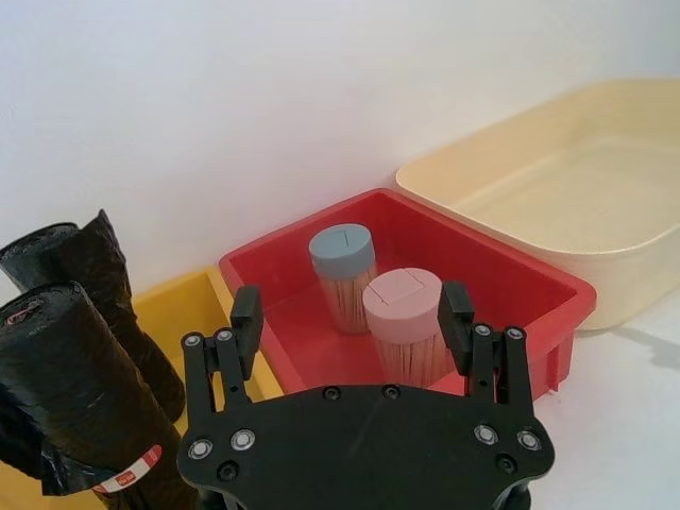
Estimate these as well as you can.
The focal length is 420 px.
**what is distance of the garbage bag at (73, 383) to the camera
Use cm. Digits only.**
17.3

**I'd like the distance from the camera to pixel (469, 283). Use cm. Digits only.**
33.3

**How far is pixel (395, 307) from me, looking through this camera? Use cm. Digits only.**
24.6

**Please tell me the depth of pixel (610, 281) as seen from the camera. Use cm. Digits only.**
26.3

